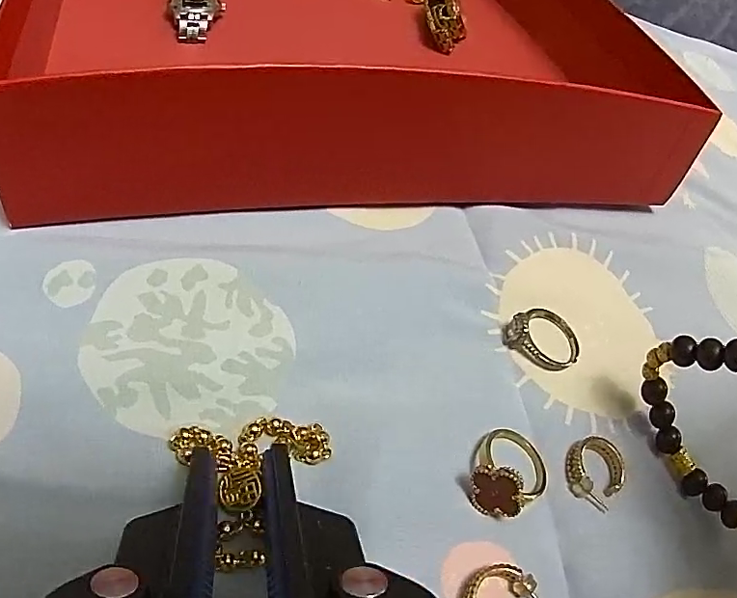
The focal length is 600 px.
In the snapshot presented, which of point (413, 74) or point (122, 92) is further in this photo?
point (413, 74)

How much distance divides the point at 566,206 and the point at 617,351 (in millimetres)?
60

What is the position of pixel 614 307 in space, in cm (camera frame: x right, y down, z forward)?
(8.2, 0.2, 18.6)

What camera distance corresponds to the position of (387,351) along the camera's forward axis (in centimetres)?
15.2

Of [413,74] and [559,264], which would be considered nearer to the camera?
[413,74]

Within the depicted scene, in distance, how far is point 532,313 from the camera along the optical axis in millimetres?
173

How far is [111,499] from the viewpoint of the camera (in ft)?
0.364

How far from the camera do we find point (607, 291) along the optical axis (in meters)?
0.189

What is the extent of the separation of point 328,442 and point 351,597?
0.059 meters

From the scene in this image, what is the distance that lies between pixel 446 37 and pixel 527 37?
6.3cm

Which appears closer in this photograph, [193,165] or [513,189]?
[193,165]

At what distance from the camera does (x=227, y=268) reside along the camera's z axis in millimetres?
155

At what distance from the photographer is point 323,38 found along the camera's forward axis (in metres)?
0.243

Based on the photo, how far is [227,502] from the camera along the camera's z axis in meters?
0.117

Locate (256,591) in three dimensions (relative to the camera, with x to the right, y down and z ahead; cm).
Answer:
(-2.1, 5.9, 10.8)

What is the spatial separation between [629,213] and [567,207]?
33mm

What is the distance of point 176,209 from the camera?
0.159 meters

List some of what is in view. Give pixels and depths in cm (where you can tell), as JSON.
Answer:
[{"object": "silver watch", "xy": [194, 6], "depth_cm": 22.8}, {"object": "gold watch", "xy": [443, 21], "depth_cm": 25.8}, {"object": "red box", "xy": [319, 135], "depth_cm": 15.3}, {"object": "clover ring", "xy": [506, 472]}, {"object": "dark wooden bead bracelet", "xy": [666, 415]}, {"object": "gold bead bracelet", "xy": [302, 440]}]
